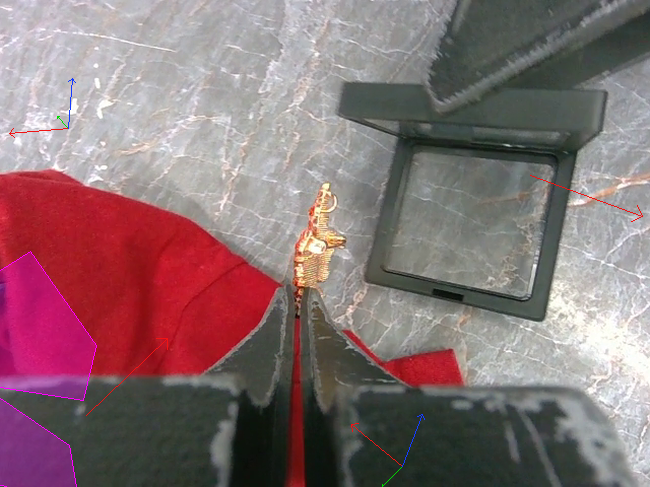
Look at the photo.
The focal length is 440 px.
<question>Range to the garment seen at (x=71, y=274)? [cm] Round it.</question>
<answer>17</answer>
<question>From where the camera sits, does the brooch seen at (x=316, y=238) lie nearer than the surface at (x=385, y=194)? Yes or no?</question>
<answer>yes</answer>
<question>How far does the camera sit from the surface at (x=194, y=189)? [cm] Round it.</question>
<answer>24</answer>
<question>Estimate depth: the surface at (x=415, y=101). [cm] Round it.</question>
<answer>12</answer>
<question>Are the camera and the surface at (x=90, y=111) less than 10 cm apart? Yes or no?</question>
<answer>no</answer>
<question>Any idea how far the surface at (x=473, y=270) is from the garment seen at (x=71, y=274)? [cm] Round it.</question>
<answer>17</answer>
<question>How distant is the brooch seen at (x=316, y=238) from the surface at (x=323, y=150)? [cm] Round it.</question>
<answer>9</answer>
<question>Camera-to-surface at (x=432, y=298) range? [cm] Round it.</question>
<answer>20</answer>
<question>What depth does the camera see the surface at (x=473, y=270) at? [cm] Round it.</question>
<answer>20</answer>
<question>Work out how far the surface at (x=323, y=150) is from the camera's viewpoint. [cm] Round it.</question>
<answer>22</answer>
